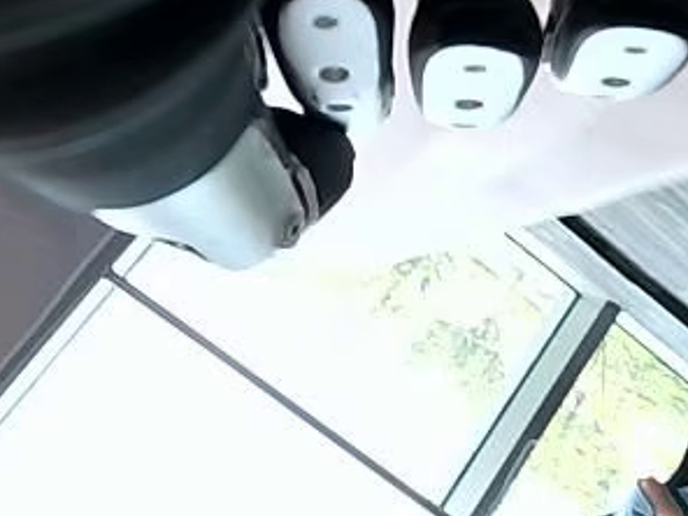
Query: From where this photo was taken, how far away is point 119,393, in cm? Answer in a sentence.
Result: In this image, the depth of point 119,393 is roughly 220.2 cm.
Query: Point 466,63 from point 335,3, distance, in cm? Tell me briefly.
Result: From point 466,63 to point 335,3 it is 2.1 cm.
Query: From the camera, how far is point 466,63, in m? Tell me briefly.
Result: The z-distance from the camera to point 466,63 is 0.097 m.
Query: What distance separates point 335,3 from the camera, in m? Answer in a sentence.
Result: In this image, the depth of point 335,3 is roughly 0.090 m.
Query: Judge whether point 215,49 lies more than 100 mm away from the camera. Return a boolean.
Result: False
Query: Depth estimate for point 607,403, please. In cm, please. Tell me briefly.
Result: Point 607,403 sits 247.4 cm from the camera.
